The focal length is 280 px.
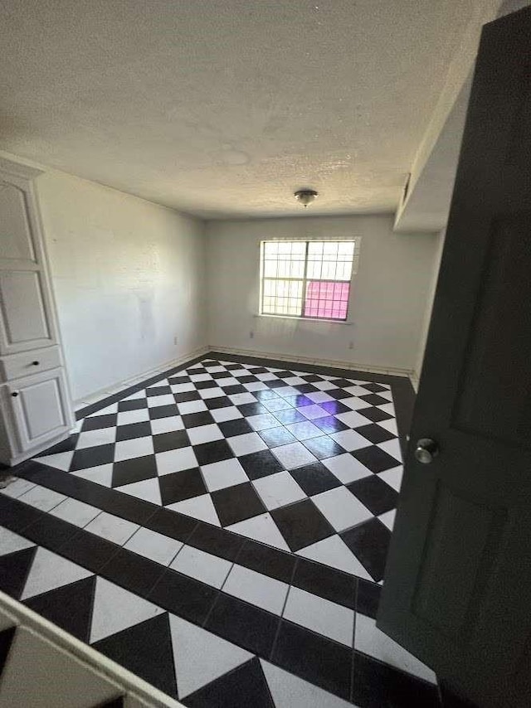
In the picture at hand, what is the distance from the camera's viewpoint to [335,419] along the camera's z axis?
9.68 feet

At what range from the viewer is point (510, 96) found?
0.65 meters

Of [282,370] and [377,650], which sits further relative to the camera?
[282,370]

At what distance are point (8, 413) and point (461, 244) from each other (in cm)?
279

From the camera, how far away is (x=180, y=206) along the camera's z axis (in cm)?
395

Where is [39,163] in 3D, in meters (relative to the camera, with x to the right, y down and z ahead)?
(-1.99, -1.67, 2.48)

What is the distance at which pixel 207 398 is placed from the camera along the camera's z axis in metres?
3.38

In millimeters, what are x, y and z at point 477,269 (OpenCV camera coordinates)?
(565, -225, 753)

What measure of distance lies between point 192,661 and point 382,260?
178 inches

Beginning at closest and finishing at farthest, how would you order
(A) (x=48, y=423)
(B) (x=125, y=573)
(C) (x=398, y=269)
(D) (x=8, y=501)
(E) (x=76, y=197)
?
1. (B) (x=125, y=573)
2. (D) (x=8, y=501)
3. (A) (x=48, y=423)
4. (E) (x=76, y=197)
5. (C) (x=398, y=269)

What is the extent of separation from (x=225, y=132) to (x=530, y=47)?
5.36ft

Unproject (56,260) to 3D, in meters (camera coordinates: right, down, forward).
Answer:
(-2.03, -0.90, 2.73)

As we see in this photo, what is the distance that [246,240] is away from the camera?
4859 mm

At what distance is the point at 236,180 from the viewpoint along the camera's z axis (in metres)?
2.75

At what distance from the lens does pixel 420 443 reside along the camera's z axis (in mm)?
917

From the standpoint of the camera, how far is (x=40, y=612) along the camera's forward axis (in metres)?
1.22

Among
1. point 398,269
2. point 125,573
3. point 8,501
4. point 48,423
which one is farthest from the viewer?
point 398,269

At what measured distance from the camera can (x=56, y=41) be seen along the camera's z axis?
112 cm

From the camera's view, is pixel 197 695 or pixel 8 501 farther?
pixel 8 501

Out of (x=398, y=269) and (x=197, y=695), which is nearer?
(x=197, y=695)

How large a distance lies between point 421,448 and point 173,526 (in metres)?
1.47

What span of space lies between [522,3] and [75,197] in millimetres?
3392

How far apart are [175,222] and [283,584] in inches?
177
